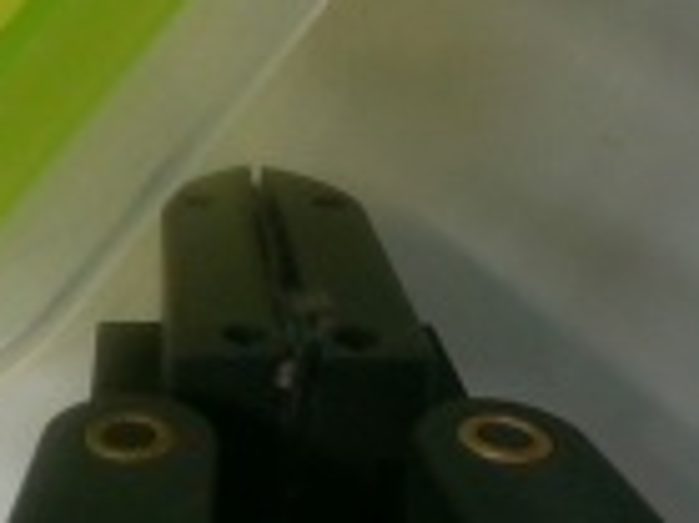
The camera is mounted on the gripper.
Of the point at column 560, row 299 and the point at column 359, row 319, the shallower in depth is the point at column 359, row 319.
The point at column 470, row 253 lies at roughly 11.4 centimetres from the camera.
Relative to the camera, the point at column 550, row 349 sits at a depth of 11.0 centimetres.
The point at column 595, row 304 lies at roughly 11.1 centimetres from the camera.
The straight-line distance between the point at column 470, row 253 and the point at column 12, row 22 is 5.2 centimetres.
The point at column 12, row 22 is at a depth of 10.9 centimetres.
The point at column 77, row 299 and the point at column 359, row 319 sit about 3.2 centimetres from each other.
As far as I can tell, the point at column 77, row 299 is 9.9 centimetres from the camera.
